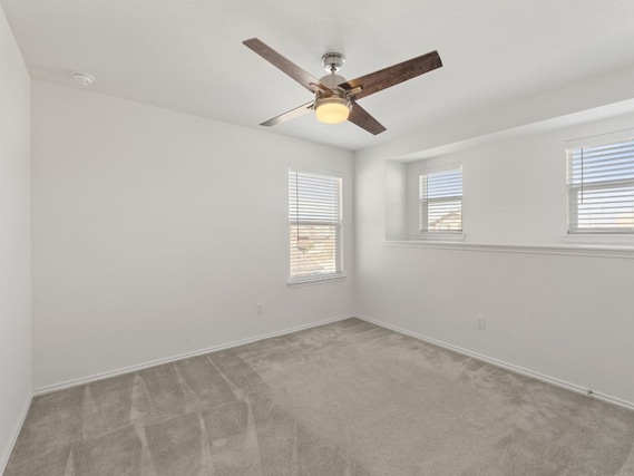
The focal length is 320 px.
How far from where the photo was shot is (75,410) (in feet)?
7.66

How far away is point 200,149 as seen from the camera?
3378 millimetres

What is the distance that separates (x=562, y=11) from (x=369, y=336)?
3.37m

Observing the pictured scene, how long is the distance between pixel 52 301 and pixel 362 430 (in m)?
2.63

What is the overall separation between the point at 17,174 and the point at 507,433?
12.1 feet

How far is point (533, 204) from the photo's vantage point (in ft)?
10.6

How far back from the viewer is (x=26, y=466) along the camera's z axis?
5.87 feet

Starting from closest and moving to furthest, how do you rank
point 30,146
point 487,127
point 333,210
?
point 30,146 < point 487,127 < point 333,210

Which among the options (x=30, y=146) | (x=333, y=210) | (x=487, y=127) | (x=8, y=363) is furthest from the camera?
(x=333, y=210)

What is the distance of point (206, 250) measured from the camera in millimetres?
3452

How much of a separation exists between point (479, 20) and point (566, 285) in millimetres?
2196

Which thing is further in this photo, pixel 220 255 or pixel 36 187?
pixel 220 255

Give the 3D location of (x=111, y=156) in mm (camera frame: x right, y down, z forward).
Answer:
(-1840, -730, 2888)

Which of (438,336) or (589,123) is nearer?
(589,123)

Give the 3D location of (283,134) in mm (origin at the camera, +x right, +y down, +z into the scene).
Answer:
(-415, -1288, 3983)

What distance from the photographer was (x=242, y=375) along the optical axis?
9.48ft

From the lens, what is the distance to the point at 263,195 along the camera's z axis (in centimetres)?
386

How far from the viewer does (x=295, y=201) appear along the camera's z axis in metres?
4.19

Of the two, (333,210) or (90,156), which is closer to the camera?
(90,156)

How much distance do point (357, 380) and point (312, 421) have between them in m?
0.71

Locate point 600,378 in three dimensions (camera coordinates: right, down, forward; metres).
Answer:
(2.22, 1.10, 2.49)

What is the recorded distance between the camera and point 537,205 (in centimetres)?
321

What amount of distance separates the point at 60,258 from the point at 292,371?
2199mm
